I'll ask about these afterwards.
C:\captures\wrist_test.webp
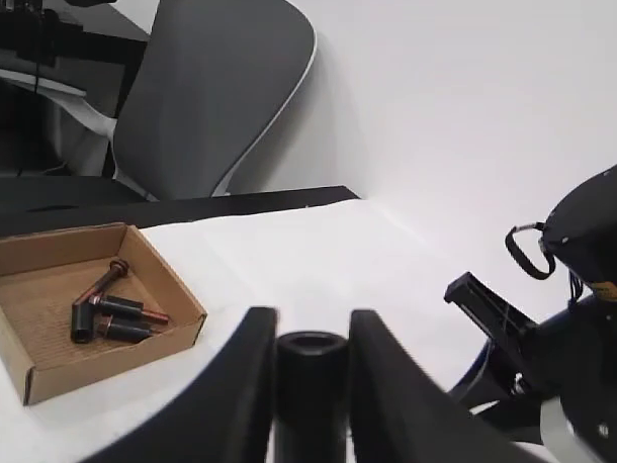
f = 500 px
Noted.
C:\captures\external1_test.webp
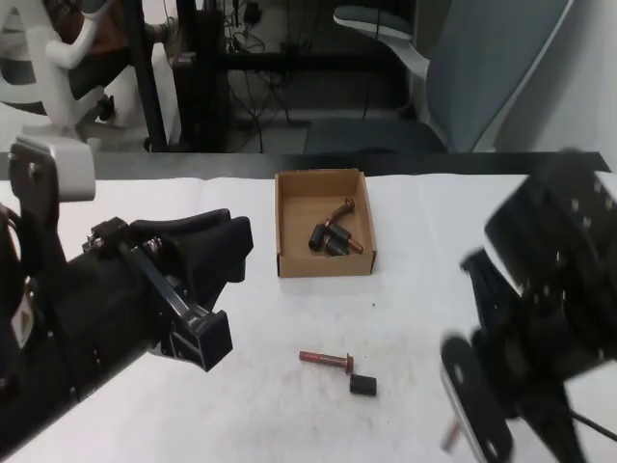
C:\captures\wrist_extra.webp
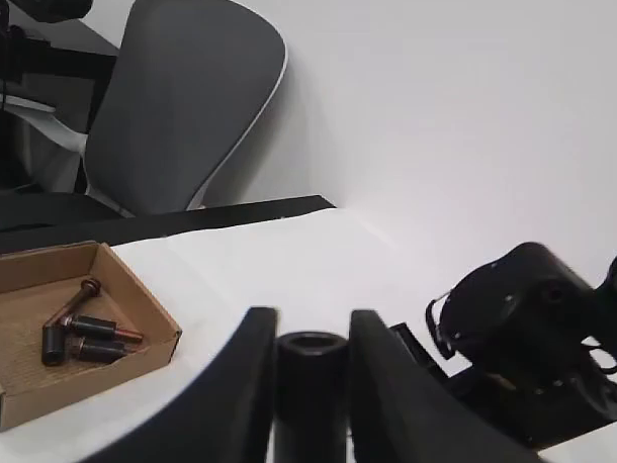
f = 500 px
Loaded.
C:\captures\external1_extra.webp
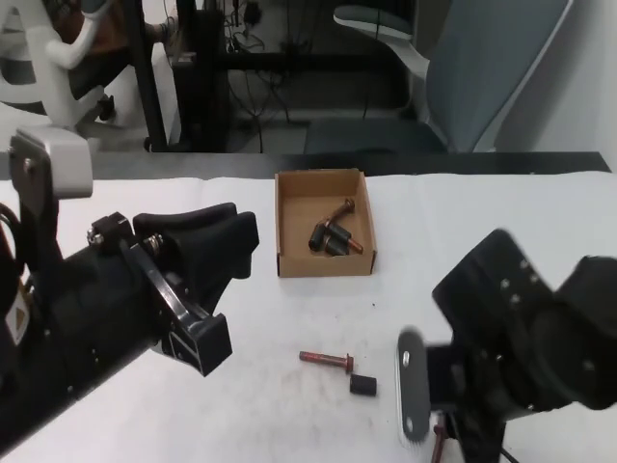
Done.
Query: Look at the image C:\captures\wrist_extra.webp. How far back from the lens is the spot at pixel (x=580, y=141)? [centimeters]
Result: Somewhere near 66.7 centimeters.
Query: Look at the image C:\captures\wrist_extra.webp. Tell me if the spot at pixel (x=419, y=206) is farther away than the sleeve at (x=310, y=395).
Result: Yes
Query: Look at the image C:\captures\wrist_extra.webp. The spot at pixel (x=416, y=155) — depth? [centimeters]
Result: 83.2 centimeters.
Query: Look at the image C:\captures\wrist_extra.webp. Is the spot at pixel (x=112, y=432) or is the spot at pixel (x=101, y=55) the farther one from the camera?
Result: The spot at pixel (x=101, y=55) is farther.
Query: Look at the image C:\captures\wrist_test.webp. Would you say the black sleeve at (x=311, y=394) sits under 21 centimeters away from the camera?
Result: Yes
